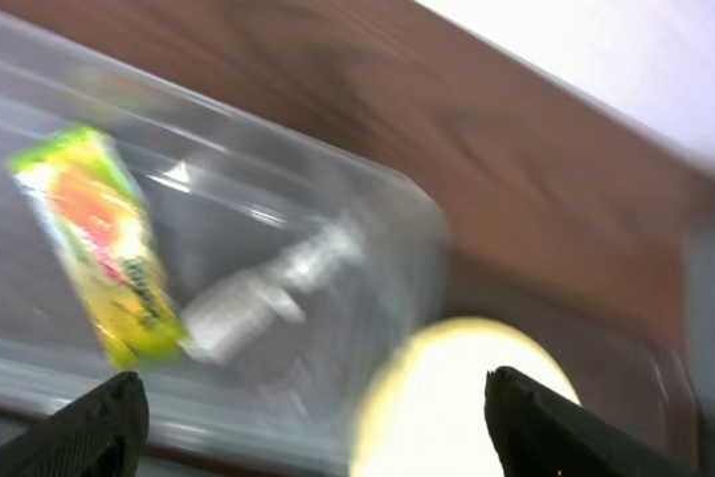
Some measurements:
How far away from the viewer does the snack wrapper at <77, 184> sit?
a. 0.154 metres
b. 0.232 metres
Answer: b.
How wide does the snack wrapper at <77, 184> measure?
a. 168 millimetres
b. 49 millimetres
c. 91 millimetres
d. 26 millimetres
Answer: b.
